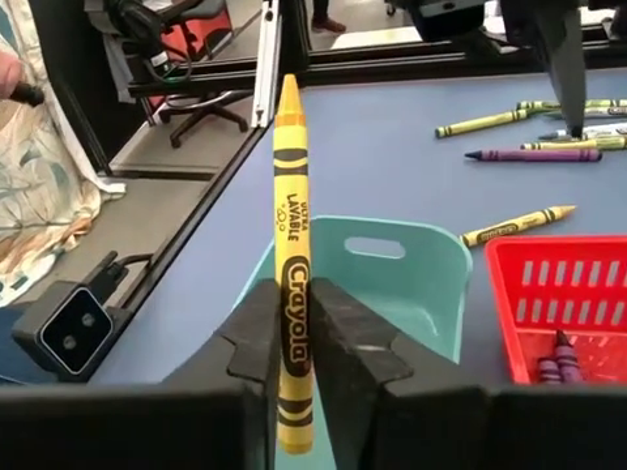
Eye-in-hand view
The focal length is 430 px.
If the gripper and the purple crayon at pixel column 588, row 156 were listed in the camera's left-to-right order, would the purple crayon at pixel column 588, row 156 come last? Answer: Yes
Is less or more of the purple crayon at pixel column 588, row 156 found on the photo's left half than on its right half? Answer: Less
